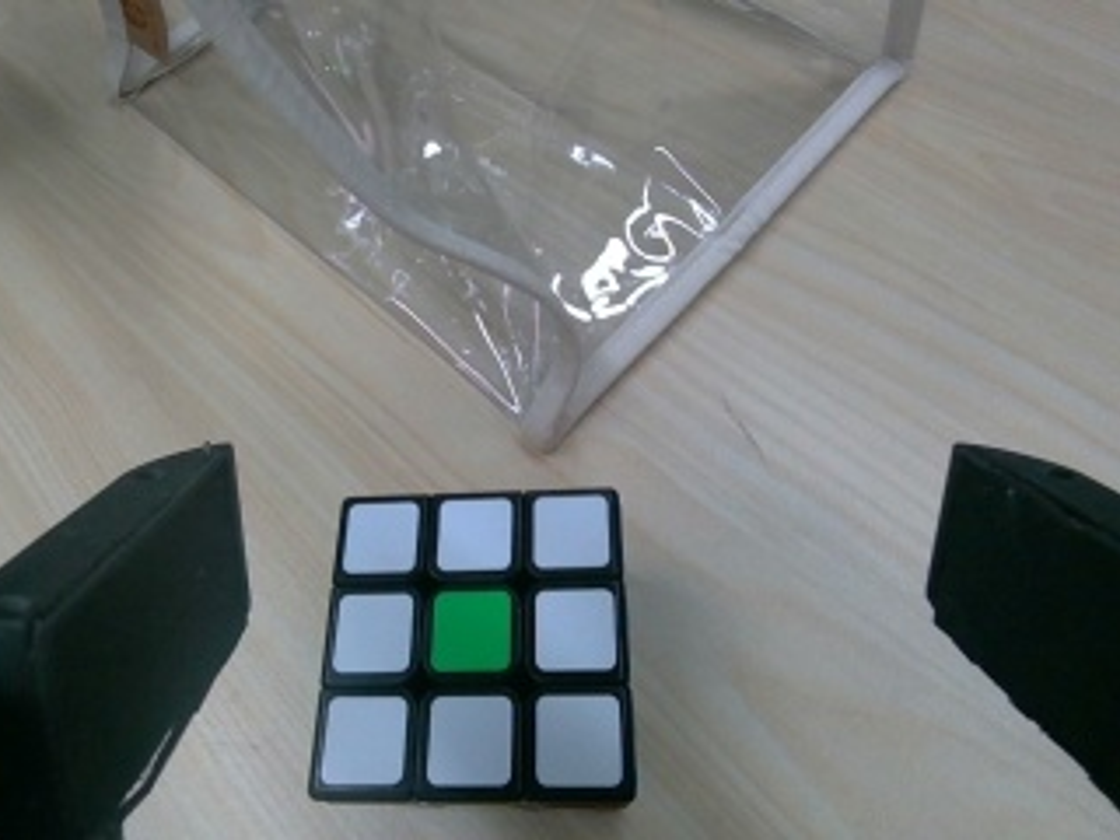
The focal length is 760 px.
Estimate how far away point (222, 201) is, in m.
0.281
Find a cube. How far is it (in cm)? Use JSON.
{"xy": [474, 638], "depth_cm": 13.9}
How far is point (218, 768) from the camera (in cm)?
18.7
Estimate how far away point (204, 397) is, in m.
0.240
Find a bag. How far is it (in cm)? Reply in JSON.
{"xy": [533, 194], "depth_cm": 26.4}
